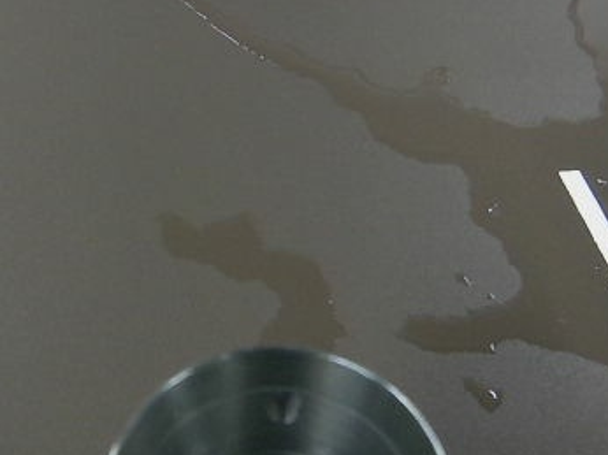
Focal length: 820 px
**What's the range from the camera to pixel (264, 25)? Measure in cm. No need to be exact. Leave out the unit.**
36

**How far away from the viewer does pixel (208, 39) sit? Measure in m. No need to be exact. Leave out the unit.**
0.35

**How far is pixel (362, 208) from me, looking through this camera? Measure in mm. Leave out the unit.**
295

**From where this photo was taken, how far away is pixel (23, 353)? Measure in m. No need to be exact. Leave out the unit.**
0.25

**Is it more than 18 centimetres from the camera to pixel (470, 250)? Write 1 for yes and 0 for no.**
1

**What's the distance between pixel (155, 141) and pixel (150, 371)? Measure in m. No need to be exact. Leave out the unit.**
0.10

